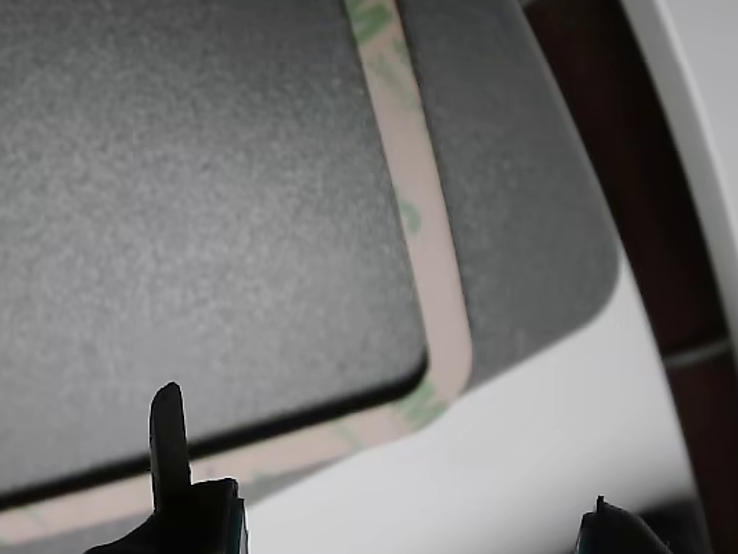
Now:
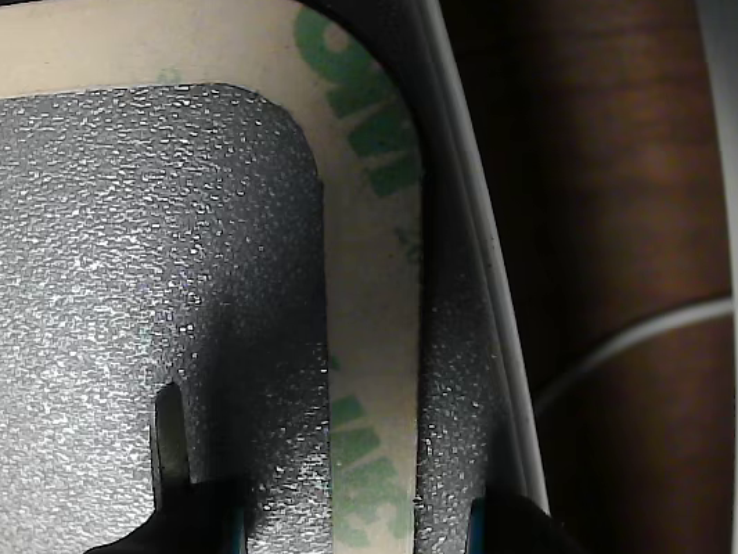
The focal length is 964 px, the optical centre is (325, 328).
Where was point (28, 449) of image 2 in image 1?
out of view
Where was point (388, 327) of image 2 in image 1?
out of view
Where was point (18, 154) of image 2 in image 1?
out of view
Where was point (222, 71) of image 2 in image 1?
out of view
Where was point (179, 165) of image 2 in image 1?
out of view
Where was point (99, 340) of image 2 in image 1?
out of view
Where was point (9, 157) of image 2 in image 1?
out of view
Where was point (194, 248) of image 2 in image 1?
out of view
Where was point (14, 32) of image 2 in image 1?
out of view
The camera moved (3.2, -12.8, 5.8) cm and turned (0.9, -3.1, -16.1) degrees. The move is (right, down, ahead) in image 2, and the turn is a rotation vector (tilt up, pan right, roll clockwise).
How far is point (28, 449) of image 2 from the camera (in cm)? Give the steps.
In image 1: out of view, so can't triangulate
Depth ≈ 12.4 cm
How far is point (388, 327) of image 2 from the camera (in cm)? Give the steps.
In image 1: out of view, so can't triangulate
Depth ≈ 11.0 cm
